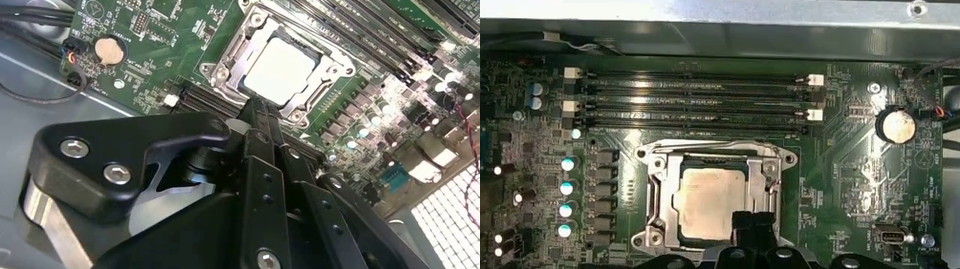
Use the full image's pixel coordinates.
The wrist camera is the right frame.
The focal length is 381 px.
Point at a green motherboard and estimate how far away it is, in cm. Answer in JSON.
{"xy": [845, 166], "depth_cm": 23.8}
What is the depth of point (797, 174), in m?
0.239
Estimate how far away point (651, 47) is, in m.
0.225
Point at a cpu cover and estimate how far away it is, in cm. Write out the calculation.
Position in the image: (712, 155)
Endpoints: (648, 197), (780, 203)
Apparent size = sqrt((780 - 648)^2 + (203 - 197)^2) = 132 px
Actual size ≈ 8.2 cm
Distance from the camera = focal length * actual size / apparent size = 381 * 8.2 / 132 = 23.7 cm
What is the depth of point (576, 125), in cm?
23.0
